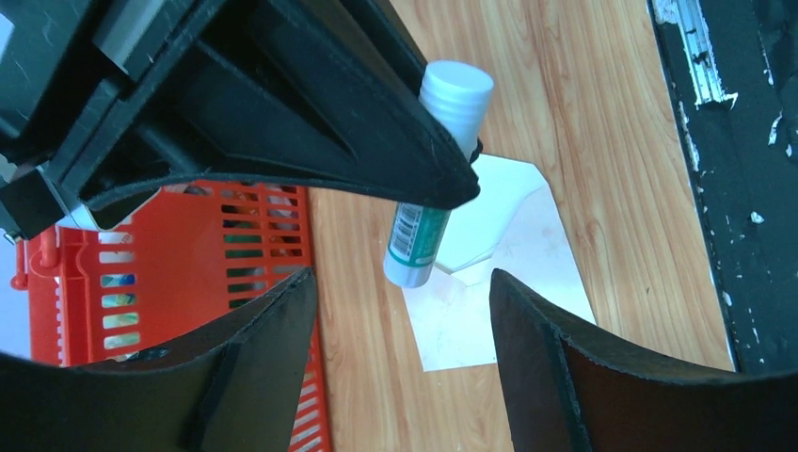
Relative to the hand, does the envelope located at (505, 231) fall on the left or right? Looks like right.
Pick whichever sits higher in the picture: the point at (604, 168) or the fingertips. In the picture, the point at (604, 168) appears higher than the fingertips.
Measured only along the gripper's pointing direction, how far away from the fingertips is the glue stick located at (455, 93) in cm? Approx. 1.6 cm.
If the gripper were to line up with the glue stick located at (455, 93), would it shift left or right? Right.
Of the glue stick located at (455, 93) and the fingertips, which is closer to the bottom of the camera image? The fingertips are closer to the bottom edge than the glue stick located at (455, 93).
